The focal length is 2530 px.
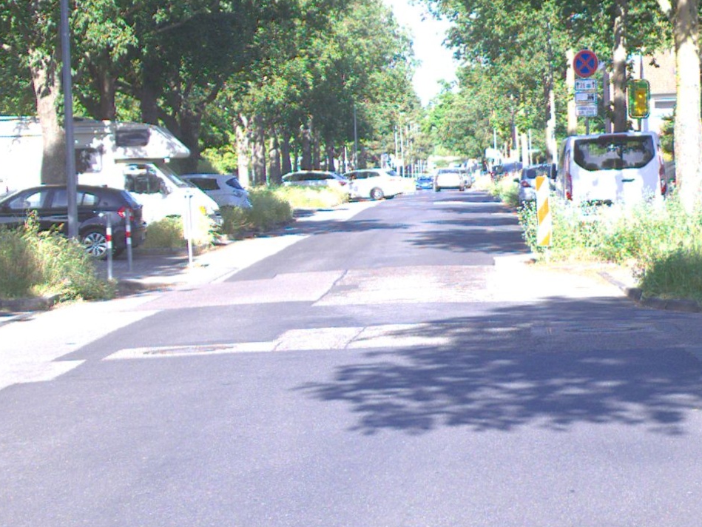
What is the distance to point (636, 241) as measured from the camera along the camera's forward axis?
117 feet

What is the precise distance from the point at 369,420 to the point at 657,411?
5.75 feet

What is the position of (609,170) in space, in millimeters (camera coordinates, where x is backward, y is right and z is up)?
(-44173, 4515, 1606)

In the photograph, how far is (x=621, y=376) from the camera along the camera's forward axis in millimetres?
17647

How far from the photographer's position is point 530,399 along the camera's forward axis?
52.8 ft

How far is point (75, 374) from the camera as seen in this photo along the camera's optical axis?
2028 cm

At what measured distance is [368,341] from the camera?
22.2 m

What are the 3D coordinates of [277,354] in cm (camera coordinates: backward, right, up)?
(-2087, -60, -74)

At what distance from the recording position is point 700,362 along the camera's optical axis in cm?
1852

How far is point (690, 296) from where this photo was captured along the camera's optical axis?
2631 cm

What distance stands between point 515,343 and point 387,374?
3130 millimetres

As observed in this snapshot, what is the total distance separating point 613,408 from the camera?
50.9 feet

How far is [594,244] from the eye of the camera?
37.2 metres

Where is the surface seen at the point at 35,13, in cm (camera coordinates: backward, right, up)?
(-5187, -642, 506)
